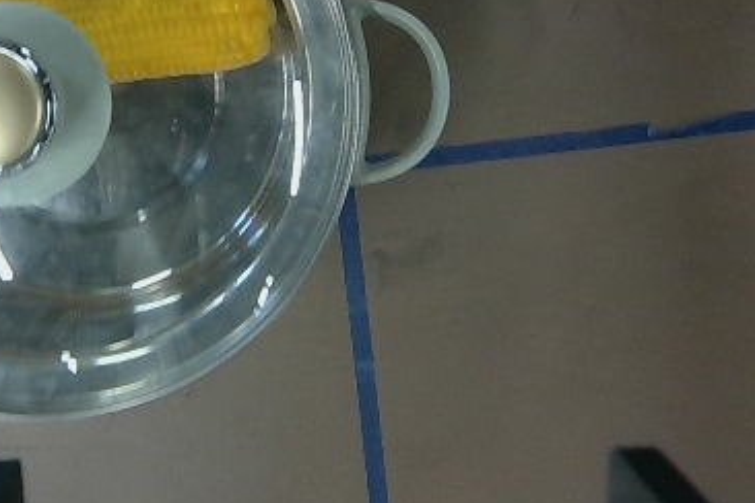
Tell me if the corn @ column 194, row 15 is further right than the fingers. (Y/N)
N.
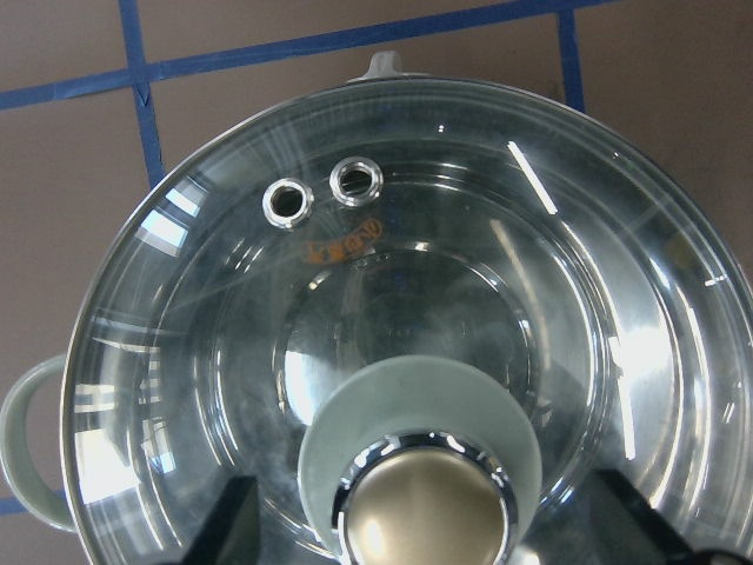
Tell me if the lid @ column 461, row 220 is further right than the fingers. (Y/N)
Y.
